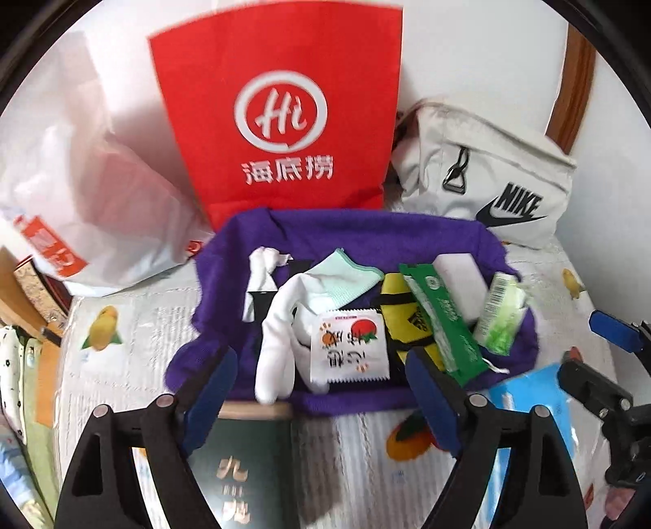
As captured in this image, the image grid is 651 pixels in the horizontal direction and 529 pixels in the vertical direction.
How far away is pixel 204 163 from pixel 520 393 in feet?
1.23

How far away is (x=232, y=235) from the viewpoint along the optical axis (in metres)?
0.27

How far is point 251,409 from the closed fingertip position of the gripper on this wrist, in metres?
0.07

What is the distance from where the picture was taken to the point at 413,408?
7.76 inches

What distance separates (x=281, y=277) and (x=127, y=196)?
192mm

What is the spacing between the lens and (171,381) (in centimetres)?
16.2

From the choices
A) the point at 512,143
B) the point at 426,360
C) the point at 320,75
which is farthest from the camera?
the point at 512,143

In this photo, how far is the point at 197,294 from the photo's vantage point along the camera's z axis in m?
0.26

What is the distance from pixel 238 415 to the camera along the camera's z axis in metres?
0.14

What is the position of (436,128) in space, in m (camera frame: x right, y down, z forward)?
(0.145, -0.194, 0.246)

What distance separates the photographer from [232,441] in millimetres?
131

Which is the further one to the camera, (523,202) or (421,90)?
(421,90)

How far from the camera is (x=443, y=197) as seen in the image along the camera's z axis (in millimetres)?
280

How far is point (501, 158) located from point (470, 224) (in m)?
0.10

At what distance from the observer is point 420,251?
294mm

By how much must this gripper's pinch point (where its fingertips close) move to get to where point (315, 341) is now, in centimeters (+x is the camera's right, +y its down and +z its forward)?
(-0.5, 1.5, 7.8)

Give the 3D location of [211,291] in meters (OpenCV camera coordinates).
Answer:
(-0.105, 0.009, 0.225)

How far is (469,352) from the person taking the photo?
0.613 feet

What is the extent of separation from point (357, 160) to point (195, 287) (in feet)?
0.76

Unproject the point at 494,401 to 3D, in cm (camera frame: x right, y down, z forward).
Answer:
(15.4, 10.5, 16.3)

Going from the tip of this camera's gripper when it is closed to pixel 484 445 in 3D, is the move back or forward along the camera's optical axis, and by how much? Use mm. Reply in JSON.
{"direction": "back", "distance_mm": 82}

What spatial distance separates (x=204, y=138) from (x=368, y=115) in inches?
6.40

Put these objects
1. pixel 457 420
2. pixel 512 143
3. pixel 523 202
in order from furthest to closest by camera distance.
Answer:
pixel 523 202
pixel 512 143
pixel 457 420

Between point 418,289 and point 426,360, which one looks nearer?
point 426,360

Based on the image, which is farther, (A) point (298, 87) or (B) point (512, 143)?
(B) point (512, 143)

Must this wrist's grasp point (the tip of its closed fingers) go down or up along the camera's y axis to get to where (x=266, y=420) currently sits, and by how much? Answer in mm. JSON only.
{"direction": "down", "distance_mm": 54}

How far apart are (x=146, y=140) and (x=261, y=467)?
412 millimetres
